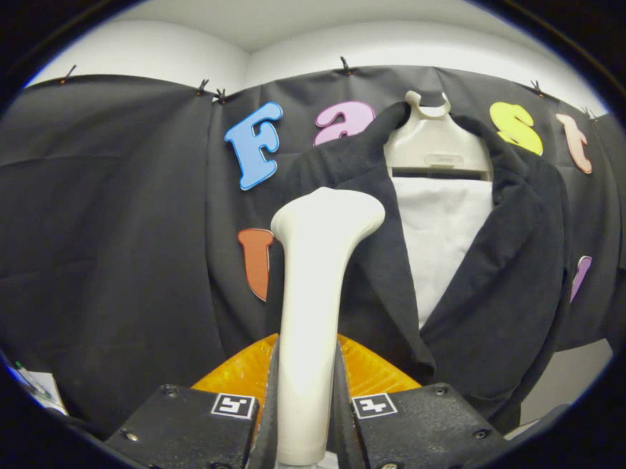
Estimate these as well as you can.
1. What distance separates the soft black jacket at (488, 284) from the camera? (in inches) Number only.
6.9
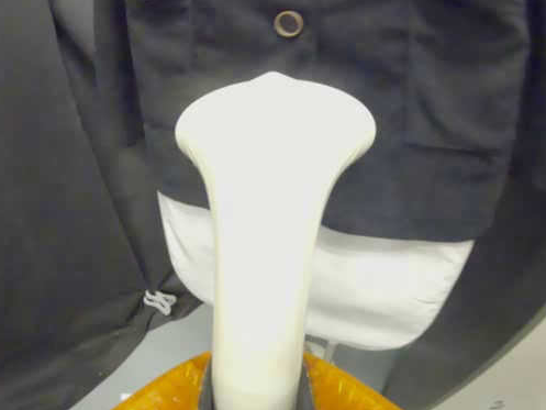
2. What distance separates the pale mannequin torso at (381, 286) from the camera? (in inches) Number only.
12.5
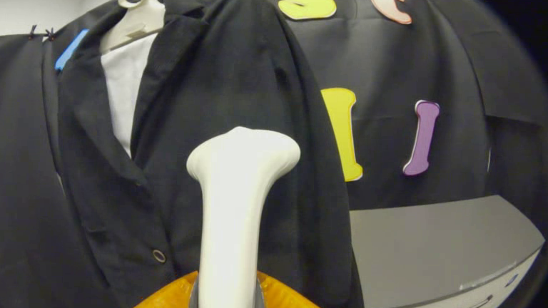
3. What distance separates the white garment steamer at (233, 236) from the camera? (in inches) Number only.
4.6
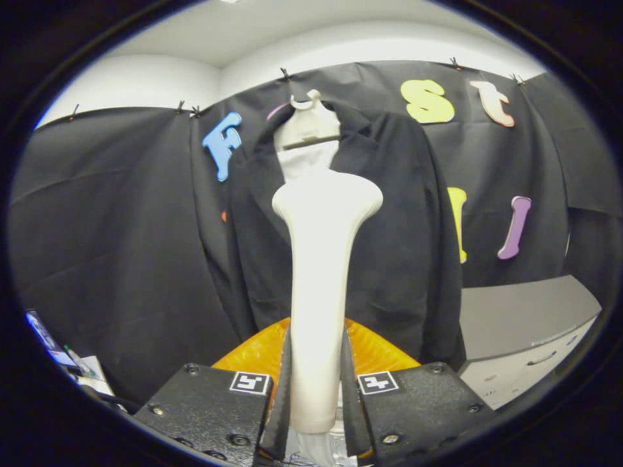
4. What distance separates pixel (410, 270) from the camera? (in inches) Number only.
11.5
